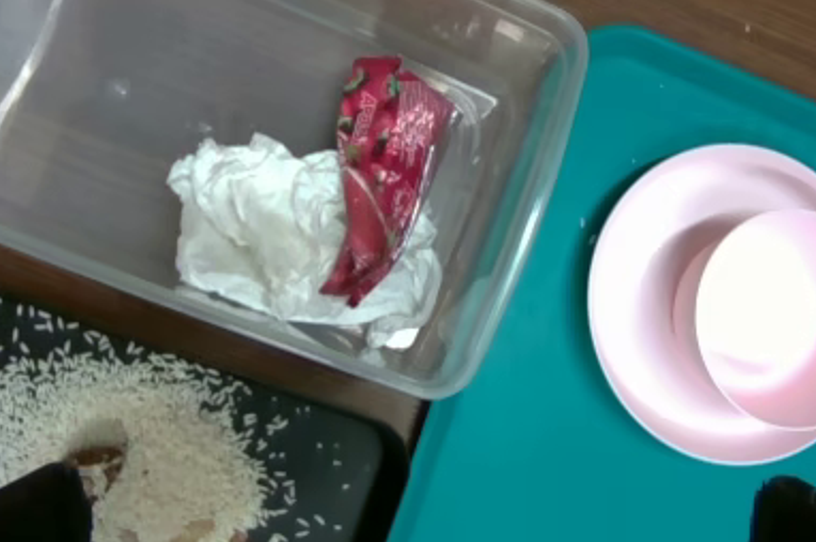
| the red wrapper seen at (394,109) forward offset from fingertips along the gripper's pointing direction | 0.286 m. |
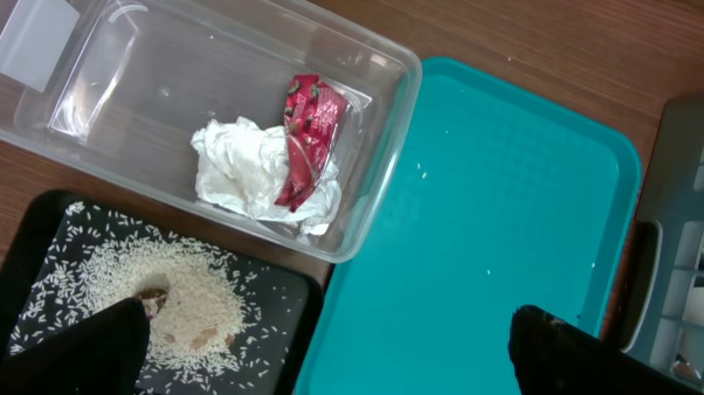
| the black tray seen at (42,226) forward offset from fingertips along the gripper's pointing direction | 0.227 m. |
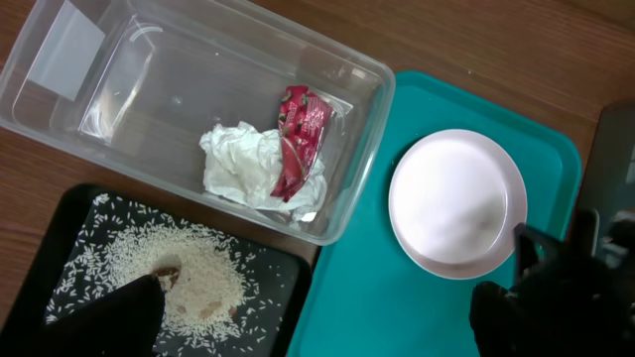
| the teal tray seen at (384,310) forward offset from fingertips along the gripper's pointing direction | 0.214 m. |
